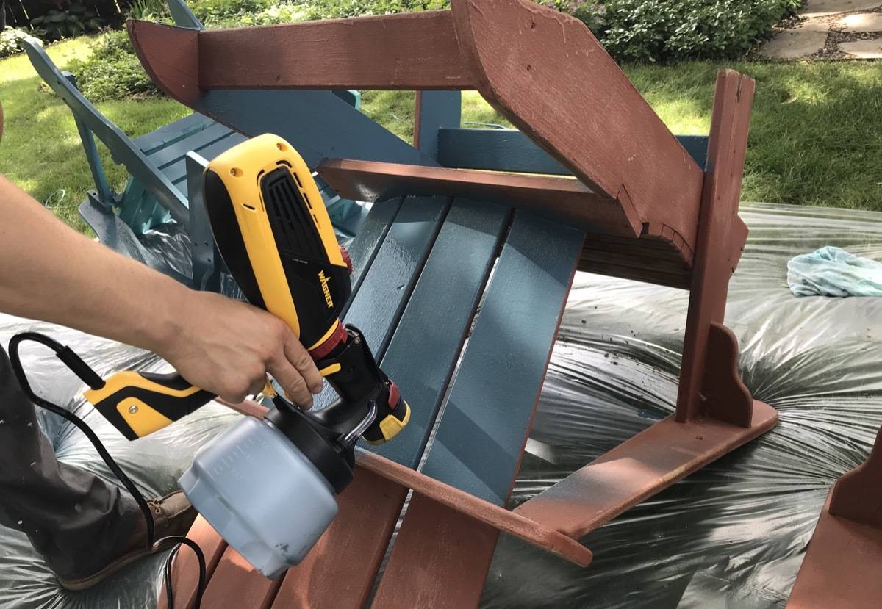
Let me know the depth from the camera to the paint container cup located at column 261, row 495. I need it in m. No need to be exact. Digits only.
0.81

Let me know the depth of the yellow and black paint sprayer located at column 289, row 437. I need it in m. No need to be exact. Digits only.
0.85

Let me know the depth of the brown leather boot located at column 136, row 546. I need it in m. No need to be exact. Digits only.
1.29

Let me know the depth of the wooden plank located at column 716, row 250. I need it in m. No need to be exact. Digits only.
1.18

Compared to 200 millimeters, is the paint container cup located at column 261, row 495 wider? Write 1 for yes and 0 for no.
0

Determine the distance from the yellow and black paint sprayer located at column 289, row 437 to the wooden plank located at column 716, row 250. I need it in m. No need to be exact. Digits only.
0.61

